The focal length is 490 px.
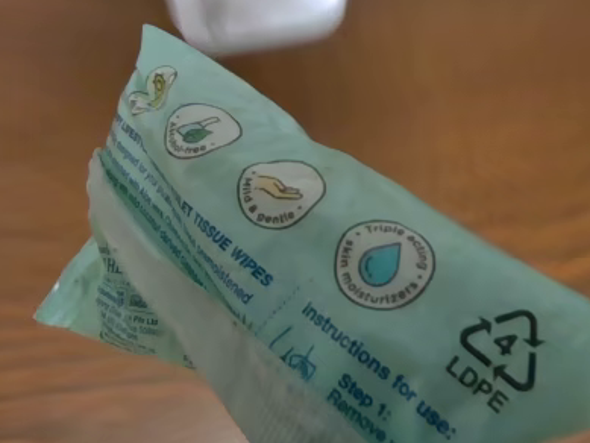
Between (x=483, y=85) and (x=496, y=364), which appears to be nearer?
(x=496, y=364)

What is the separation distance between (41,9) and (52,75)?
0.04m

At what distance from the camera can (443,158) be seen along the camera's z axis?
1.018ft

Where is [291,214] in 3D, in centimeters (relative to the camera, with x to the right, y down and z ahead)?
(0.0, -0.1, 8.2)

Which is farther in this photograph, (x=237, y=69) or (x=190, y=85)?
(x=237, y=69)

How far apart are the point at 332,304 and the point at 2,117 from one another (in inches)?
11.01

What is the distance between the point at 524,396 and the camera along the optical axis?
0.06 m

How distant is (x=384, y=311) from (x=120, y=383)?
0.784 ft

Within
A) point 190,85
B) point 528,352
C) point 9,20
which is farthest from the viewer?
point 9,20

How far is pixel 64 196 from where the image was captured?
0.936ft

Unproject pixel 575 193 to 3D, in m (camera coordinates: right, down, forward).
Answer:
(0.191, -0.020, 0.315)

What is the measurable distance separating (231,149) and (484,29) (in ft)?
0.98

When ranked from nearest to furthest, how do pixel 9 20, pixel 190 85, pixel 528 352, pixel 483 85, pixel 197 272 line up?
pixel 528 352, pixel 197 272, pixel 190 85, pixel 9 20, pixel 483 85

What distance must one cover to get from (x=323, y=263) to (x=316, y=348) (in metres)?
0.01

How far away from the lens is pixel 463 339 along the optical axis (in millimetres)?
66

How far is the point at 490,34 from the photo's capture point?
1.077 feet

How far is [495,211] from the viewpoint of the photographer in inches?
12.10

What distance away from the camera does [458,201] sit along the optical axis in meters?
0.31

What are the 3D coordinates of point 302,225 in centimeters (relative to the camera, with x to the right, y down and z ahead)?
(0.2, 0.1, 8.1)

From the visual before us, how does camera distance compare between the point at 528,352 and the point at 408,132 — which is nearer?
the point at 528,352

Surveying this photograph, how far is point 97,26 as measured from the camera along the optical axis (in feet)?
0.99

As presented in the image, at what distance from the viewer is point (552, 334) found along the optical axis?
0.06 metres

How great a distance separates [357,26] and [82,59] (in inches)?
6.48
